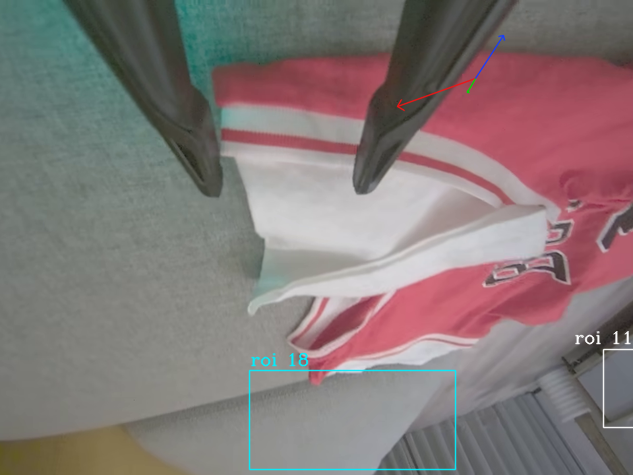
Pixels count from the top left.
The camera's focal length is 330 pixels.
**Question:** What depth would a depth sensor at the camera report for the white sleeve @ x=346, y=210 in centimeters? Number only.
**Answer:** 12.6

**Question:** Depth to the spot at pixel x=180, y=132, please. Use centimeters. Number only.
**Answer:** 7.6

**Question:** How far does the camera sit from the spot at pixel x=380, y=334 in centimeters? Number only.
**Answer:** 24.9

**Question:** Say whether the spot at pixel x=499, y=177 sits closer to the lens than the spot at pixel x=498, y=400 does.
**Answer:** Yes

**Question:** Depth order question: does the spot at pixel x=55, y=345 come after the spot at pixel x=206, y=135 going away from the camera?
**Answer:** Yes

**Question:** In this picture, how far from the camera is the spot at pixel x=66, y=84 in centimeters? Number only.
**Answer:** 8.7

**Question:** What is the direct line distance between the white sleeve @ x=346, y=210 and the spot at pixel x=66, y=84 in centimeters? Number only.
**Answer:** 10.0

